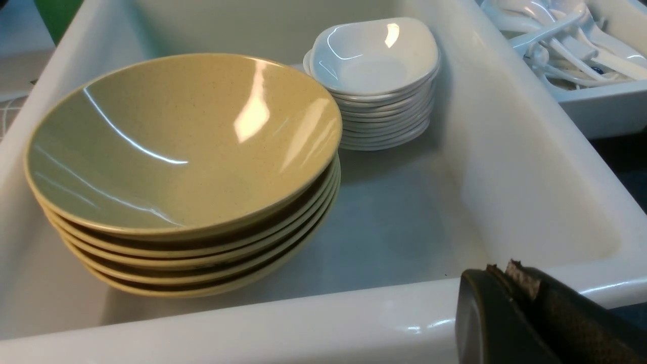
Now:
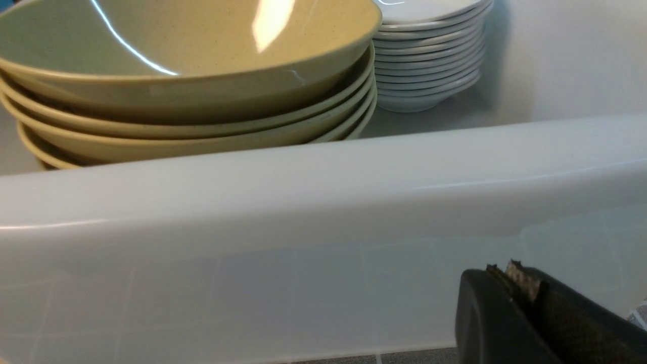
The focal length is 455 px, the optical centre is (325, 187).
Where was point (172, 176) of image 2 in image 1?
[204, 329]
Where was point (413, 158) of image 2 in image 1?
[357, 315]
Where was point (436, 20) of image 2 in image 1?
[389, 93]
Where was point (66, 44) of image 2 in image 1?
[81, 141]
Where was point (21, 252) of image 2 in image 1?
out of view
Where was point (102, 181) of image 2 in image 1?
[159, 334]
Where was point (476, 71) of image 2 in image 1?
[425, 120]
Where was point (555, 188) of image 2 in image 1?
[441, 337]
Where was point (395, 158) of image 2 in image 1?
[346, 314]
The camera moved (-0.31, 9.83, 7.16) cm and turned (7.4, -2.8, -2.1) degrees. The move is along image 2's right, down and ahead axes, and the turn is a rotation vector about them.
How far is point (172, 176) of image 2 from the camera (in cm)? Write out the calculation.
Match in image 1: (204, 329)
Lens distortion: small
With the camera's turn undone = (204, 329) rotated by (-7.4, 2.8, 2.1) degrees = (216, 390)
Parallax in y = 390 - 176 = 214 px
Pixels from centre = 390 - 187 = 203 px
Depth = (focal length * move down - pixels from centre * move ahead) / parallax = (455 * 9.83 - 203 * 7.16) / 214 = (4472.65 - 1453.48) / 214 = 3019.17 / 214 = 14.1 cm
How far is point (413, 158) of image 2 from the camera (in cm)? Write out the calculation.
Match in image 1: (357, 315)
Lens distortion: small
With the camera's turn undone = (357, 315) rotated by (-7.4, 2.8, 2.1) degrees = (375, 384)
Parallax in y = 384 - 158 = 226 px
Pixels from centre = 384 - 187 = 197 px
Depth = (focal length * move down - pixels from centre * move ahead) / parallax = (455 * 9.83 - 197 * 7.16) / 226 = (4472.65 - 1410.52) / 226 = 3062.13 / 226 = 13.5 cm
